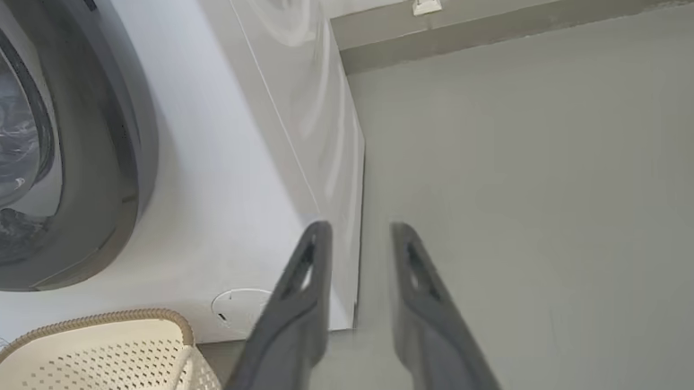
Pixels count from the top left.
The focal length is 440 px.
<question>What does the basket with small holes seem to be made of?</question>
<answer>It seems to be made of plastic.</answer>
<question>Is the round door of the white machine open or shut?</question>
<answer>Shut</answer>
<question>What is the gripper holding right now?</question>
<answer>The gripper isn't holding anything.</answer>
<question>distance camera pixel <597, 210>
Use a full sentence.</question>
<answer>In this image, the depth of pixel <597, 210> is roughly 0.569 metres.</answer>
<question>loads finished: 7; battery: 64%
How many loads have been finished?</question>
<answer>7 loads</answer>
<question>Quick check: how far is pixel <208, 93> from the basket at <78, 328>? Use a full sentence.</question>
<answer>The Euclidean distance from pixel <208, 93> to the basket at <78, 328> measures 0.371 metres.</answer>
